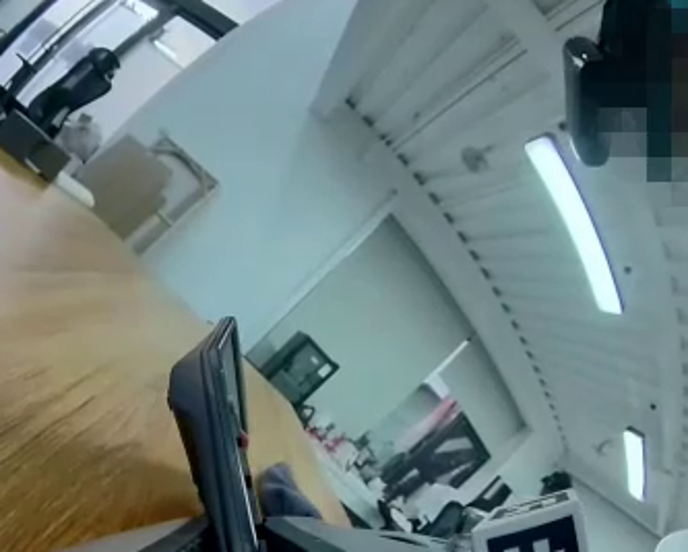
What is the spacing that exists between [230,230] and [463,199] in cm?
210.5

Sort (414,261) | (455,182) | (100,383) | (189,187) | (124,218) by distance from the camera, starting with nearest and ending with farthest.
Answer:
(100,383) → (124,218) → (189,187) → (455,182) → (414,261)

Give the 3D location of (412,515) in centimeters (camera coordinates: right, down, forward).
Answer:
(101.6, 272.7, 317.6)

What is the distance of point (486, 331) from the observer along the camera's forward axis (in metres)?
3.62

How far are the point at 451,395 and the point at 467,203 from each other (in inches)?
83.98

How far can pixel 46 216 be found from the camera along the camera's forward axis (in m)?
0.34

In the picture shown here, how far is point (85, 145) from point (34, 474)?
11.002 ft

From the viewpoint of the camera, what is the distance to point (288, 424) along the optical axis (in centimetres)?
60.4

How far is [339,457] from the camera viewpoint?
3033 millimetres

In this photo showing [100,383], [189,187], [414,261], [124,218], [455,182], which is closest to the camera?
[100,383]

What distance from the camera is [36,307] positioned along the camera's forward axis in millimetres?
162

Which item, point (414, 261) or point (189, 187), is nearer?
point (189, 187)

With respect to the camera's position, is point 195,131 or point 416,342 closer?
point 195,131

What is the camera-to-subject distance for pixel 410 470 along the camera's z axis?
3.55 metres

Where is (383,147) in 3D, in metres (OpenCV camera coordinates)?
(0.410, -1.237, 3.216)

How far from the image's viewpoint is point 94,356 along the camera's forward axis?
0.602ft

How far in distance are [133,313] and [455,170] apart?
116.59 inches

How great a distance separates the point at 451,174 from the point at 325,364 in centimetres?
197.8

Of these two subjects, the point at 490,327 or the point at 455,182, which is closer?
the point at 455,182

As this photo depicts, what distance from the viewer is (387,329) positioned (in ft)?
11.04

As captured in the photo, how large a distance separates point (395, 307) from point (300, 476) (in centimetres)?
306.7

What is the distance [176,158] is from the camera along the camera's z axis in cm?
256.5

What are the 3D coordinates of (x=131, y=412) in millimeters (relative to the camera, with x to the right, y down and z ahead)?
(-146, 92, 169)
